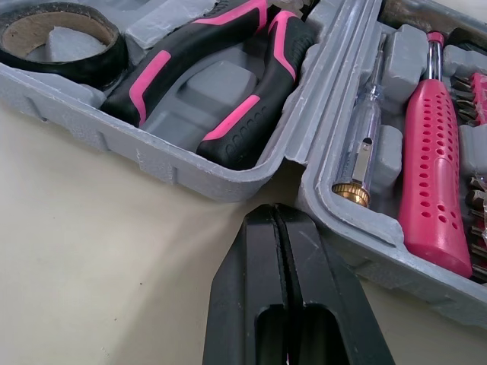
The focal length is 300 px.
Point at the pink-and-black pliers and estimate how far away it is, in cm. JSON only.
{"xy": [254, 128], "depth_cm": 9.7}
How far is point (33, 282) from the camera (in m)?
0.084
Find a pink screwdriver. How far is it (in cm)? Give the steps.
Pixel: (438, 160)
Endpoints: (403, 159), (459, 154)
Span in the image = sqrt((459 - 403)^2 + (159 - 154)^2) = 56 px
Physical span: about 2.1 cm
Depth = focal length * physical span / span in the image = 300 * 2.1 / 56 = 11.2 cm
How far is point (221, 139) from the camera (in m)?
0.090
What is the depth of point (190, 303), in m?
0.088
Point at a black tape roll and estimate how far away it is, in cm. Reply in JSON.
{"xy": [57, 34], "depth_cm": 11.0}
